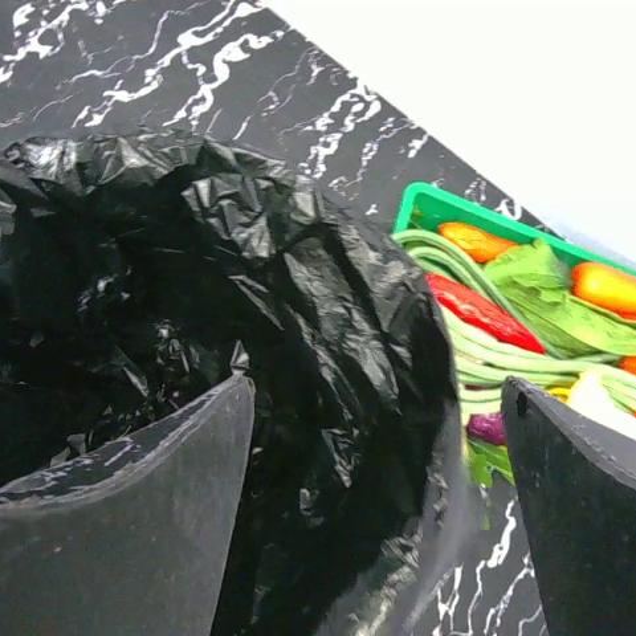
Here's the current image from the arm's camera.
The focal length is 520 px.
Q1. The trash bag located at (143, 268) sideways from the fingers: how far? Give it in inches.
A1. 5.3 in left, more or less.

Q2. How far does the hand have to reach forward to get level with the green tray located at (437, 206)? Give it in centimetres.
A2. 34.8 cm ahead.

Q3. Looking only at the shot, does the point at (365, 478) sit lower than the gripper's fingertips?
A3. Yes.

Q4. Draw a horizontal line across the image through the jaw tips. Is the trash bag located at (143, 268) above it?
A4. Yes.

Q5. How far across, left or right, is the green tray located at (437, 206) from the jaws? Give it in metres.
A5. Roughly 0.056 m right.

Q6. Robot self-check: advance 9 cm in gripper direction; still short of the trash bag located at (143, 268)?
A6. yes

